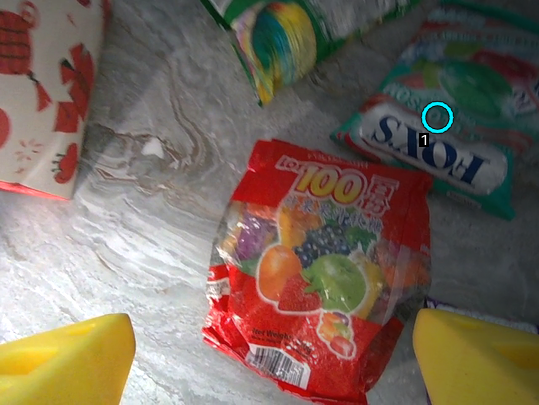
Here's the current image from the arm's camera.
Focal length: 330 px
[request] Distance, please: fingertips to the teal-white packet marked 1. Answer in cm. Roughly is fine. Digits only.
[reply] 20
